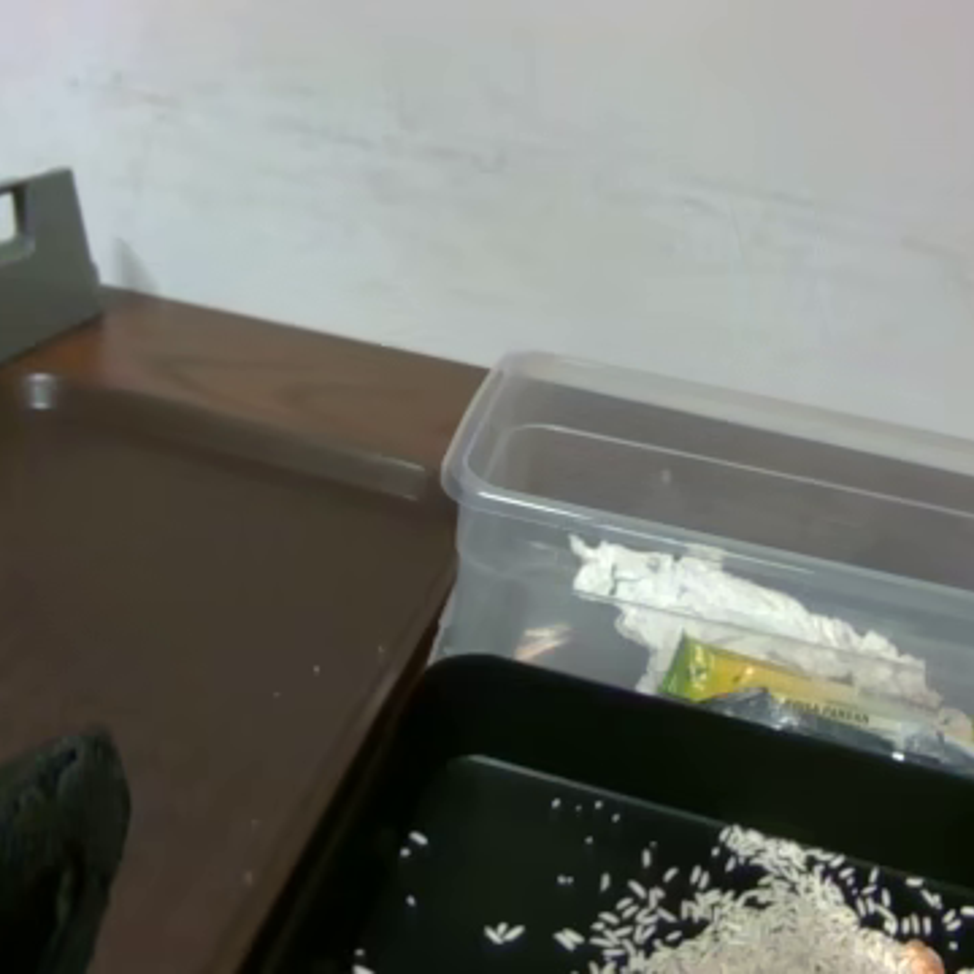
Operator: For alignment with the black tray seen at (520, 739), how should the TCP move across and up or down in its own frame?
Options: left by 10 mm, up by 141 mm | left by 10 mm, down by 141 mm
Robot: left by 10 mm, down by 141 mm
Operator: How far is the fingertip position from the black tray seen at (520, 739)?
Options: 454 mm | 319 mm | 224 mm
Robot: 224 mm
